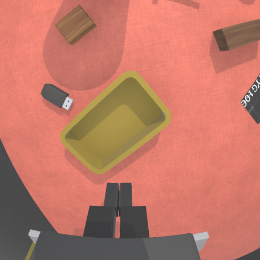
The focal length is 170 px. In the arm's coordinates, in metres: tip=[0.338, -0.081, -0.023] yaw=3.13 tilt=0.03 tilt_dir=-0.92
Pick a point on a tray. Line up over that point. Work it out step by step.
Tray: pixel (115, 123)
Where the gripper would land: (122, 156)
Offset right in the picture: about -0.006 m
Offset up in the picture: about 0.048 m
Picture right, in the arm's axes = (cos(yaw), sin(yaw)) = (cos(3.13), sin(3.13)) = (-1.000, 0.012)
Picture up, in the arm's axes = (-sin(yaw), cos(yaw)) = (-0.012, -1.000)
Move = offset right * picture right + offset up * picture up = -0.006 * (-1.000, 0.012) + 0.048 * (-0.012, -1.000) = (0.005, -0.048) m
Target = tip + move = (0.338, -0.081) + (0.005, -0.048) = (0.343, -0.129) m
Length of the move = sqrt(0.005^2 + (-0.048)^2) = 0.048 m
Lined up to begin with (within 0.02 m)? 0.048 >= 0.02, so no
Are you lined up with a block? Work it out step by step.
Block: pixel (75, 25)
Where the gripper would land: (122, 156)
Offset right in the picture: about -0.045 m
Offset up in the picture: about 0.163 m
Picture right, in the arm's axes = (cos(yaw), sin(yaw)) = (cos(3.13), sin(3.13)) = (-1.000, 0.012)
Picture up, in the arm's axes = (-sin(yaw), cos(yaw)) = (-0.012, -1.000)
Move = offset right * picture right + offset up * picture up = -0.045 * (-1.000, 0.012) + 0.163 * (-0.012, -1.000) = (0.043, -0.164) m
Target = tip + move = (0.338, -0.081) + (0.043, -0.164) = (0.381, -0.245) m
Length of the move = sqrt(0.043^2 + (-0.164)^2) = 0.170 m
Lined up (within 0.02 m)? 0.170 >= 0.02, so no
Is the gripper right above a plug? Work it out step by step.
Plug: pixel (56, 96)
Where the gripper would land: (122, 156)
Offset right in the picture: about -0.075 m
Offset up in the picture: about 0.084 m
Picture right, in the arm's axes = (cos(yaw), sin(yaw)) = (cos(3.13), sin(3.13)) = (-1.000, 0.012)
Picture up, in the arm's axes = (-sin(yaw), cos(yaw)) = (-0.012, -1.000)
Move = offset right * picture right + offset up * picture up = -0.075 * (-1.000, 0.012) + 0.084 * (-0.012, -1.000) = (0.074, -0.085) m
Target = tip + move = (0.338, -0.081) + (0.074, -0.085) = (0.412, -0.166) m
Length of the move = sqrt(0.074^2 + (-0.085)^2) = 0.113 m
Lined up (within 0.02 m)? 0.113 >= 0.02, so no
